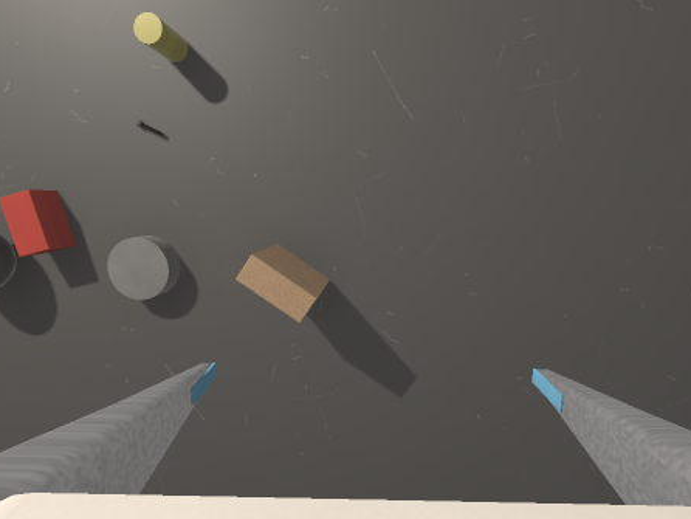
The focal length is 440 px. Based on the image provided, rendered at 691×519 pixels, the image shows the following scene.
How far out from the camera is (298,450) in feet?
1.538

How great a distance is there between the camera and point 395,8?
0.407 meters

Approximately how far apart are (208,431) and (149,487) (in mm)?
98

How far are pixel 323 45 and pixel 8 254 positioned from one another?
361 mm

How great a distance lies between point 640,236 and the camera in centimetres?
41.4

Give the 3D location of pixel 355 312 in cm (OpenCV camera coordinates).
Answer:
(1.0, 5.4, 44.5)

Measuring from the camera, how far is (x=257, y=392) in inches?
18.27

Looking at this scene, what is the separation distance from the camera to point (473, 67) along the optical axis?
1.337 feet

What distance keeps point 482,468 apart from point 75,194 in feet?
1.645

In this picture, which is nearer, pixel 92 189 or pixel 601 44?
pixel 601 44

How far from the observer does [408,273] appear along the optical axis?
1.429ft

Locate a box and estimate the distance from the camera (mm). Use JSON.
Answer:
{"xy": [282, 281], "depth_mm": 354}

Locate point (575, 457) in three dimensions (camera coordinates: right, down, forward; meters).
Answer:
(0.236, 0.204, 0.445)

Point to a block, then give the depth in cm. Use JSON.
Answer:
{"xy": [37, 222], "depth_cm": 42.0}

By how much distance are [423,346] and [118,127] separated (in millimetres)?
369

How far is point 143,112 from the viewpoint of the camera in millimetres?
437

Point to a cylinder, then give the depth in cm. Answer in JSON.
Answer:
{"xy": [143, 267], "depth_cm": 43.1}

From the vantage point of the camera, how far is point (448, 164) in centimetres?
42.0
